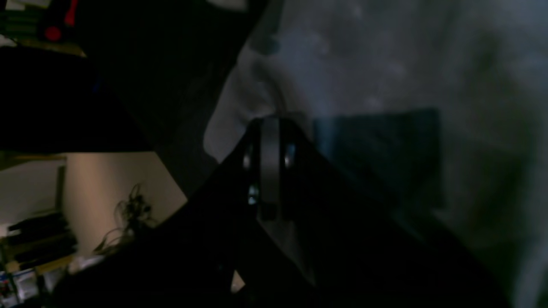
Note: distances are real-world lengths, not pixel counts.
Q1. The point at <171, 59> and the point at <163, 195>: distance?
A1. Roughly 1.591m

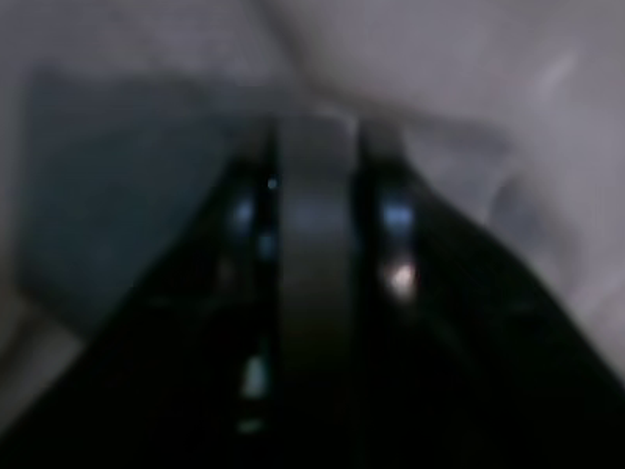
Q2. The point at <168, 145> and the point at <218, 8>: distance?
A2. Roughly 0.022m

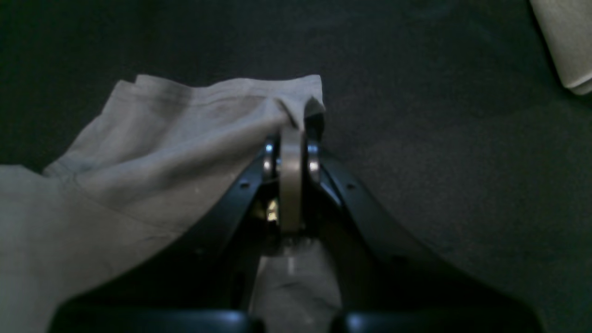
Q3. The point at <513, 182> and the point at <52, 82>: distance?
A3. Roughly 0.359m

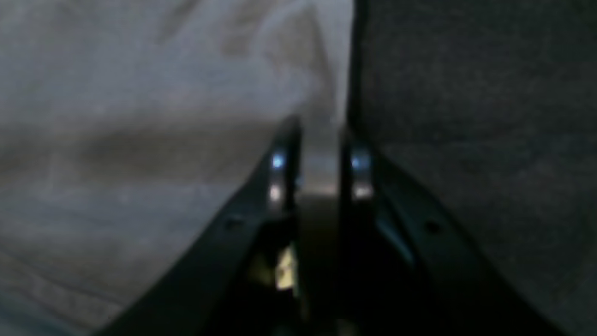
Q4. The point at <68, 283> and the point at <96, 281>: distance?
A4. Roughly 0.008m

